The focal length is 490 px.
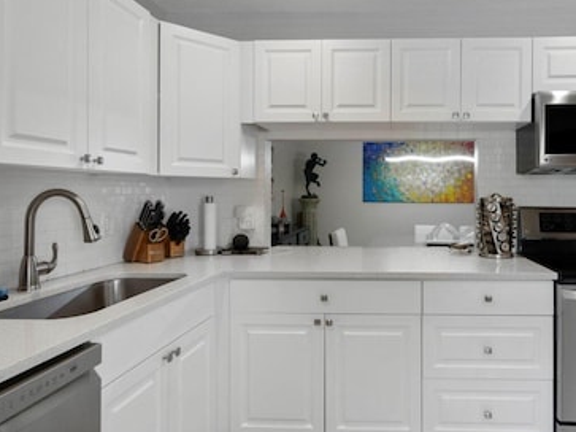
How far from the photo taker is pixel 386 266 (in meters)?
2.44

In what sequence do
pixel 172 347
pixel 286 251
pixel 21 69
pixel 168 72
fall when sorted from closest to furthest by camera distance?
pixel 21 69, pixel 172 347, pixel 168 72, pixel 286 251

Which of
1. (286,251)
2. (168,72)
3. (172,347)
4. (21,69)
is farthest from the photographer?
(286,251)

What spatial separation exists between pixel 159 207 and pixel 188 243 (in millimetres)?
354

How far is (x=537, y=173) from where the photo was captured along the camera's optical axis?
8.94 ft

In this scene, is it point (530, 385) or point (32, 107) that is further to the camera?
point (530, 385)

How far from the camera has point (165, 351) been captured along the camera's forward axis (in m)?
1.93

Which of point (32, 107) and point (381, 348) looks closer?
point (32, 107)

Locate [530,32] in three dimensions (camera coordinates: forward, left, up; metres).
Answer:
(2.75, -1.47, 1.11)

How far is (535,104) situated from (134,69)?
200cm

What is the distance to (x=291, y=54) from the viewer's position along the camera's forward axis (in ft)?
9.07

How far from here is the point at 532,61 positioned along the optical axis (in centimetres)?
246

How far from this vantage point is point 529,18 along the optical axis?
2.74m

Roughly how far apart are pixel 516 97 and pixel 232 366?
2.02 metres

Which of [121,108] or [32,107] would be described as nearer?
[32,107]

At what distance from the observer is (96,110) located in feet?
6.71

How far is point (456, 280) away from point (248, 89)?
1.55m

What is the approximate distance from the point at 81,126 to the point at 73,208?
0.59 metres

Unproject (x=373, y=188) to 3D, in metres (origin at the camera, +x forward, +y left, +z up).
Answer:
(2.94, -0.53, 0.17)

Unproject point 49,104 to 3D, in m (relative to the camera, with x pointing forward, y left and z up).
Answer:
(1.78, 0.77, 0.37)

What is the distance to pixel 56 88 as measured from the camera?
181 cm

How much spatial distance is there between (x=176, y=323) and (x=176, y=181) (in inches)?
52.6

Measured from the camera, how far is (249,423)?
247 cm
